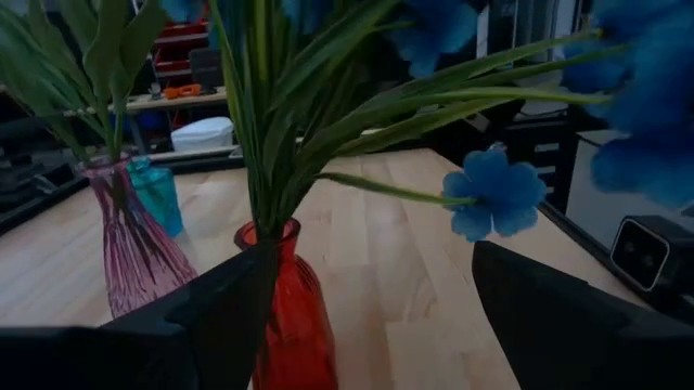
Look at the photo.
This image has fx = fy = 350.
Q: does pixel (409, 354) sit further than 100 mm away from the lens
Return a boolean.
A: true
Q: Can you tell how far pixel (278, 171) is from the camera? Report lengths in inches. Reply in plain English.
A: Pixel (278, 171) sits 5.1 in from the camera.
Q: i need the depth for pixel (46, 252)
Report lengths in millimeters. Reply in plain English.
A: Relative to the camera, pixel (46, 252) sits at a depth of 438 mm.
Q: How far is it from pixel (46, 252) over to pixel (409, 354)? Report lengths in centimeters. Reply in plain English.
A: From pixel (46, 252) to pixel (409, 354) it is 46.8 cm.
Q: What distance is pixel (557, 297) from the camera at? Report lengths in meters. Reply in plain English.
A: From where the picture was taken, pixel (557, 297) is about 0.071 m away.
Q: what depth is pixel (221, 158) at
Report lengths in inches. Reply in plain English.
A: In this image, the depth of pixel (221, 158) is roughly 26.8 in.
